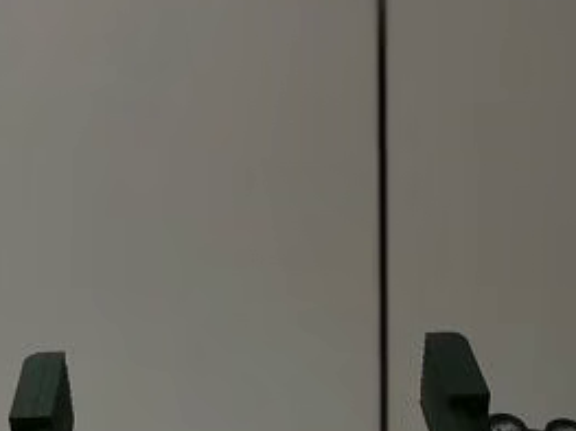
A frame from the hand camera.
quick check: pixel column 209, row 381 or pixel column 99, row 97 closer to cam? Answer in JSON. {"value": "pixel column 99, row 97"}
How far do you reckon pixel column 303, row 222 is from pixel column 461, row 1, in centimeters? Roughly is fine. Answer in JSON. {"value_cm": 12}
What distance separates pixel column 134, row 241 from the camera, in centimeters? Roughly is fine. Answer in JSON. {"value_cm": 40}
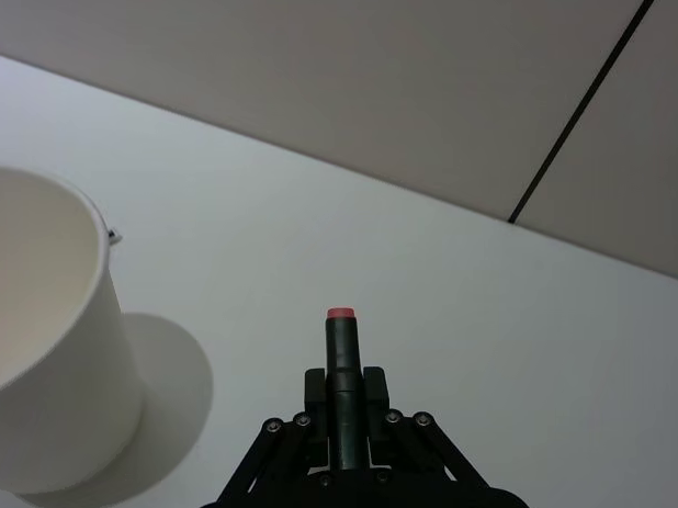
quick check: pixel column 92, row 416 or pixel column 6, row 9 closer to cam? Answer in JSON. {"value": "pixel column 92, row 416"}
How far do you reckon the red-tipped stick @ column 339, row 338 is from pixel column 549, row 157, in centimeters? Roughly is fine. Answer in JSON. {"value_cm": 19}
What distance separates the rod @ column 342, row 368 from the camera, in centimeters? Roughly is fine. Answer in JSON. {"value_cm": 16}
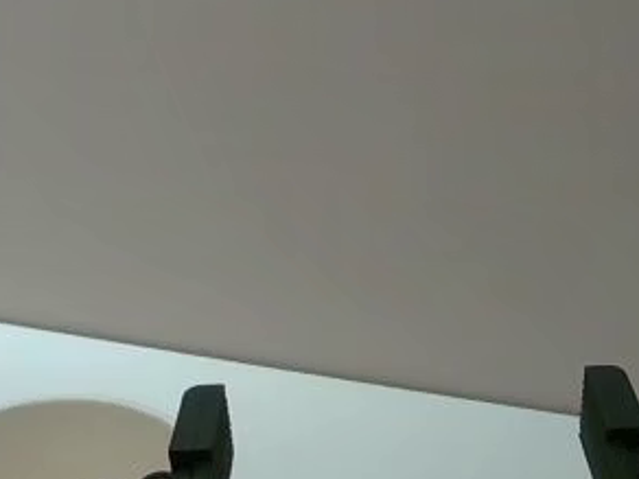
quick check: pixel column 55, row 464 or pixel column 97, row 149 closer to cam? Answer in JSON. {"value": "pixel column 55, row 464"}
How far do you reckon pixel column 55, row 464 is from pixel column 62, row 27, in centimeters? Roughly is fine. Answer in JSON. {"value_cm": 24}
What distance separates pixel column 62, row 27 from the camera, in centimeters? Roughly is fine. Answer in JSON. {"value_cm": 42}
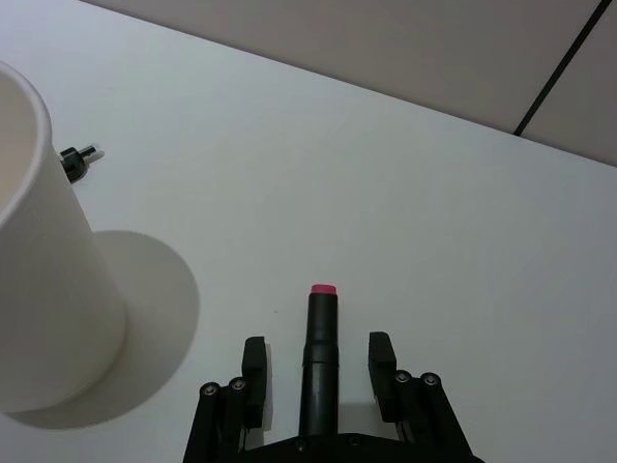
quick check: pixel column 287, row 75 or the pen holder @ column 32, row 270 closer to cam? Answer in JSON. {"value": "pen holder @ column 32, row 270"}
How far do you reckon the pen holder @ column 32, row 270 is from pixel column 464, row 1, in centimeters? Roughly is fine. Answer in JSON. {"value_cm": 24}
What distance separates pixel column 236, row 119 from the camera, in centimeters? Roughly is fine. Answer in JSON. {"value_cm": 27}
